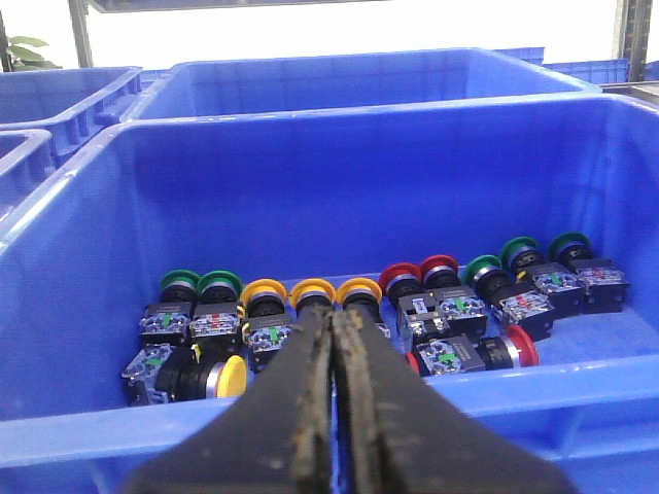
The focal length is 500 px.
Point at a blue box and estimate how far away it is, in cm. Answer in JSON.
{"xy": [278, 84], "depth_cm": 72.0}
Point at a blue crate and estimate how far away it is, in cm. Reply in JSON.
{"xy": [69, 110], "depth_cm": 45.3}
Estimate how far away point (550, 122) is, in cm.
43.4
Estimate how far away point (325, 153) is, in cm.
42.4
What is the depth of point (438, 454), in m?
0.064
